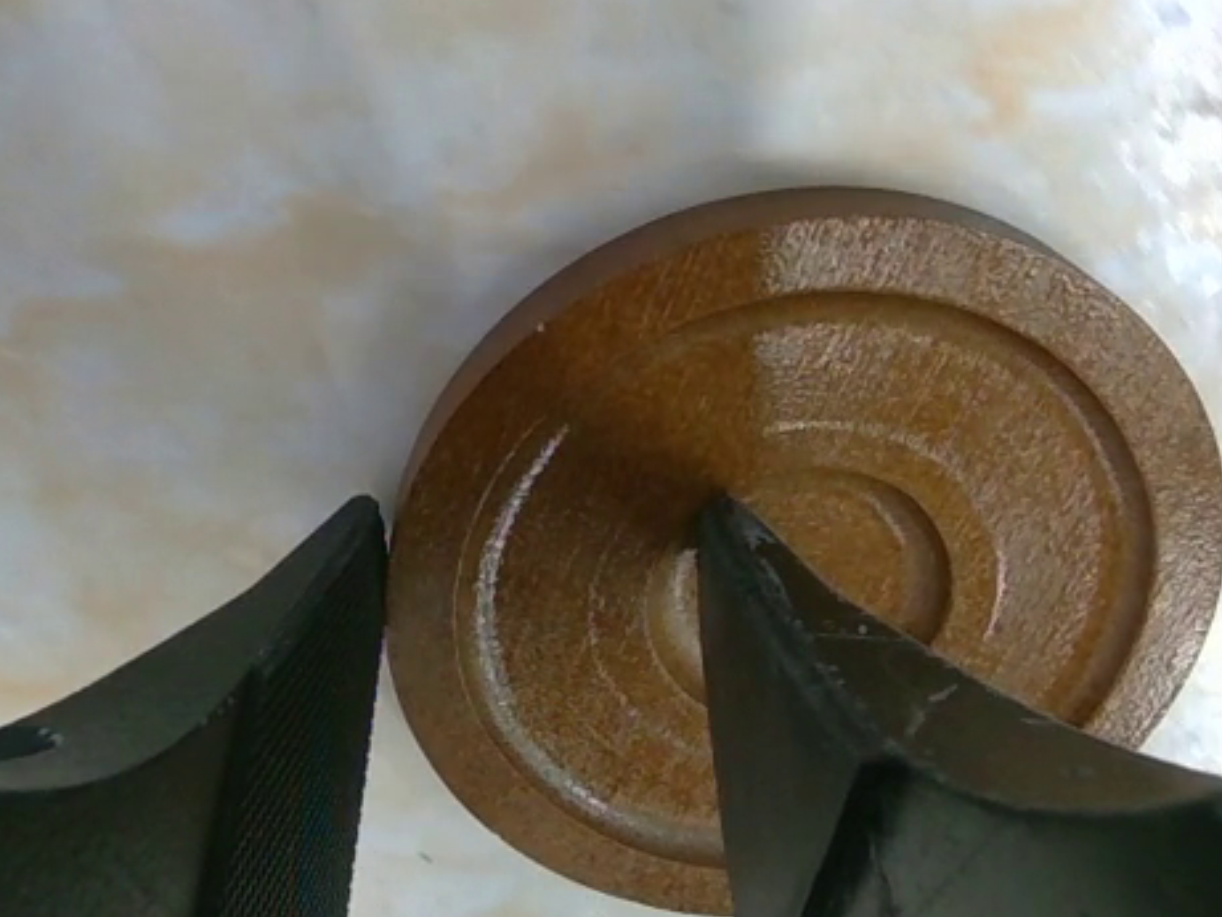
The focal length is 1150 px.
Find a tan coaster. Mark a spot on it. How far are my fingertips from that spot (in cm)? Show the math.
Where the fingertips would meet: at (541, 531), depth ≈ 14.9 cm
Tan coaster: at (831, 353), depth ≈ 13.6 cm
Ahead = object depth − fingertip depth = 13.6 − 14.9 = -1.3 cm
Right of the fingertips ≈ 3.4 cm
Down from the fingertips ≈ -2.3 cm
Distance = √(ahead² + right² + down²) = √((-1.3)² + 3.4² + (-2.3)²) = 4.3 cm
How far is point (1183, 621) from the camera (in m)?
0.15
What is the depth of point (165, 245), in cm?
13.7
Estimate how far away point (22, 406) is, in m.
0.15
